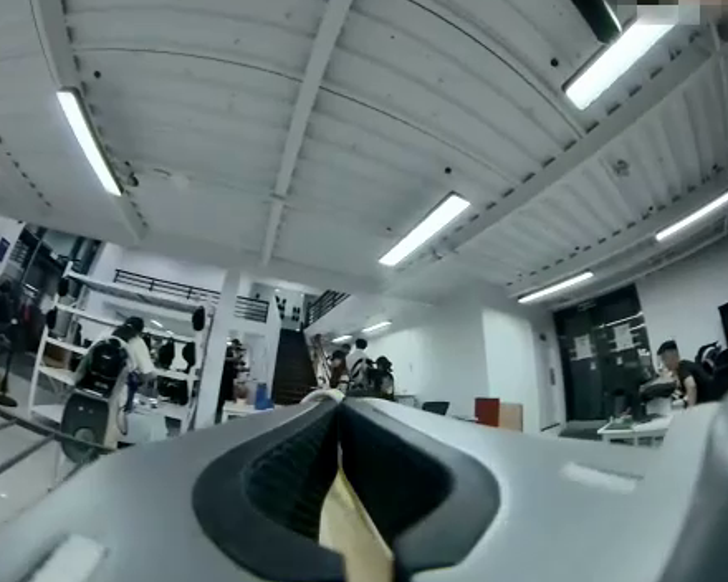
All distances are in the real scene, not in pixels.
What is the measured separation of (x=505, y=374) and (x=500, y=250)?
1.985 metres

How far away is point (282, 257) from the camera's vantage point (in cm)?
363.2

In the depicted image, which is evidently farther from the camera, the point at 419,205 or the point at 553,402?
the point at 553,402

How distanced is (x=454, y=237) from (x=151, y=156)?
134.15 inches

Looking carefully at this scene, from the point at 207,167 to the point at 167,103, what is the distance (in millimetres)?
732

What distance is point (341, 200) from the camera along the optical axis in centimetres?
244.5

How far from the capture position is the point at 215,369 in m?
2.845

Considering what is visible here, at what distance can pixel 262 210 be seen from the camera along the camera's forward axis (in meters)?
2.604

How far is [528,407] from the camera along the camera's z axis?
3.717 m

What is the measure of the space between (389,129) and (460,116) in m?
0.531

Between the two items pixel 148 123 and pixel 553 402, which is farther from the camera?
pixel 553 402

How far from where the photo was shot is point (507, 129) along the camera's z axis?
1.569m

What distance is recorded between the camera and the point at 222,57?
1.056 metres

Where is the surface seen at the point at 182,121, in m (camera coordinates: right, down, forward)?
(-1.439, -1.375, 1.452)

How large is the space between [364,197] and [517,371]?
373.9 centimetres

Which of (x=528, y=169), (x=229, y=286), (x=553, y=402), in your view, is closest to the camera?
(x=528, y=169)

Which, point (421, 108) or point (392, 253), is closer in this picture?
point (421, 108)

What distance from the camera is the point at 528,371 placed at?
13.093 ft

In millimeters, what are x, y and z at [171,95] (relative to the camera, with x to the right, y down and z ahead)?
(-1404, -1464, 1217)

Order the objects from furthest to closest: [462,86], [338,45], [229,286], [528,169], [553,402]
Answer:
1. [553,402]
2. [229,286]
3. [528,169]
4. [462,86]
5. [338,45]

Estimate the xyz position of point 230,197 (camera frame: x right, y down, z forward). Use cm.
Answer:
(-144.0, -102.0, 237.9)

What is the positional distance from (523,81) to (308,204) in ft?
6.967

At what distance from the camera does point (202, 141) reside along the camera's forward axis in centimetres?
166.9
